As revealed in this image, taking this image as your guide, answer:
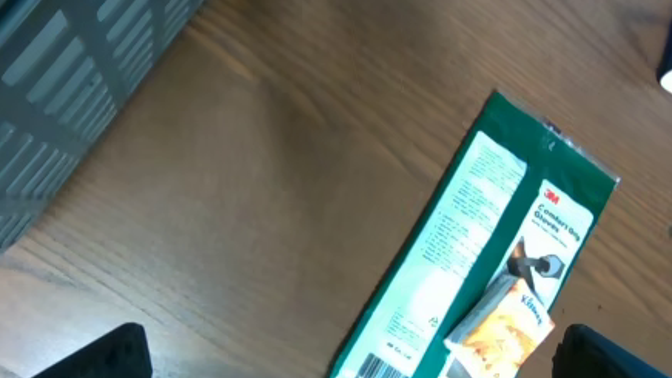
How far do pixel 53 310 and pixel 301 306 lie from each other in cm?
16.2

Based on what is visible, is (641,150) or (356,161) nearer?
(356,161)

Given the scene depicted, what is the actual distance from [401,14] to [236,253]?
232mm

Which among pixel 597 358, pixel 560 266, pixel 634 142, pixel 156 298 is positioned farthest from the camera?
pixel 634 142

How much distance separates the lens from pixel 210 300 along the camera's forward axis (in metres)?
0.355

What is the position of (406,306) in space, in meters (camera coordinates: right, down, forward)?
(0.053, 0.087, 0.374)

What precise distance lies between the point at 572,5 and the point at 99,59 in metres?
0.419

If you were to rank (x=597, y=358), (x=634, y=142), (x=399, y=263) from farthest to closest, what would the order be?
(x=634, y=142), (x=399, y=263), (x=597, y=358)

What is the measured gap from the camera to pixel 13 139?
178 millimetres

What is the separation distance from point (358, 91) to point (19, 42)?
0.282 meters

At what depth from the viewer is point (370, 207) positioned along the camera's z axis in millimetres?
388

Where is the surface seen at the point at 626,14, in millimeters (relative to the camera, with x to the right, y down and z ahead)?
(281, -169, 466)

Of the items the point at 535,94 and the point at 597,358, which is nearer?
the point at 597,358

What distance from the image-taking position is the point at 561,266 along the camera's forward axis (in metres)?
0.411

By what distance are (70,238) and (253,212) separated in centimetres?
12.1

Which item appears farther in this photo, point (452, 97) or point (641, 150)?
point (641, 150)

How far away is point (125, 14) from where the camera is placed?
0.196 meters

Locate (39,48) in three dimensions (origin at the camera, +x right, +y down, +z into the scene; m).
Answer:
(-0.086, -0.041, 0.147)

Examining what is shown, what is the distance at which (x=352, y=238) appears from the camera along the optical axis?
383mm

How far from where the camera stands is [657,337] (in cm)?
44.3

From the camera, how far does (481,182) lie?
401mm

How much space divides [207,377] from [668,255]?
0.417 meters

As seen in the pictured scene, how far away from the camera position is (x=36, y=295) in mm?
330
